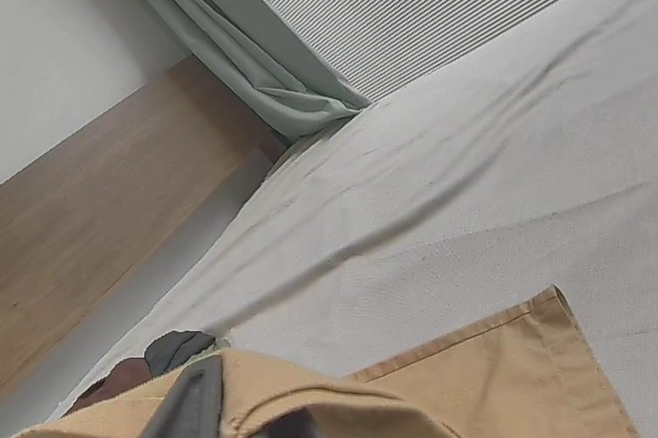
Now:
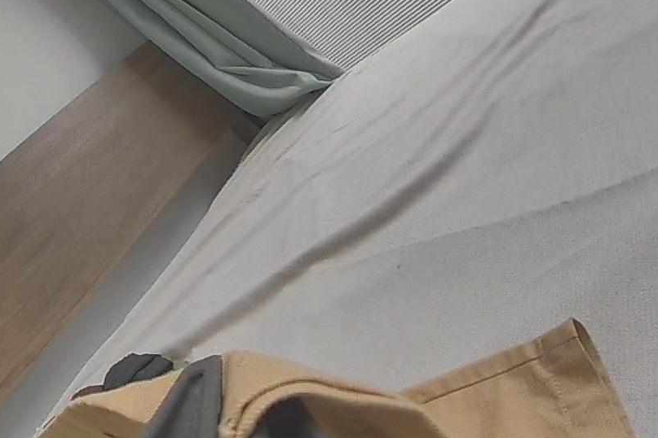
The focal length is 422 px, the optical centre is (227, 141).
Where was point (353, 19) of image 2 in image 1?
[383, 53]
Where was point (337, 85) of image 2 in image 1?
[365, 114]
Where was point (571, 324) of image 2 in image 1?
[552, 289]
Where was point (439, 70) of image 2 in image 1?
[461, 108]
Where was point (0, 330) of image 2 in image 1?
[33, 308]
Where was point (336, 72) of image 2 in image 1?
[364, 103]
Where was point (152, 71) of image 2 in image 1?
[193, 84]
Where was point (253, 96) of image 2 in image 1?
[285, 117]
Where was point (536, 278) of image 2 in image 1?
[529, 264]
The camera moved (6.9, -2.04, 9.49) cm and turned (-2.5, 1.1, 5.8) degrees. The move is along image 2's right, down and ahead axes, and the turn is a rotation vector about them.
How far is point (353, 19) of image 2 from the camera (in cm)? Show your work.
In image 1: (383, 53)
Lens distortion: too large to triangulate
Estimated depth ≈ 112.1 cm
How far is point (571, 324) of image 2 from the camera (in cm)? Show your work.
In image 1: (552, 289)
Lens distortion: too large to triangulate
Estimated depth ≈ 17.7 cm
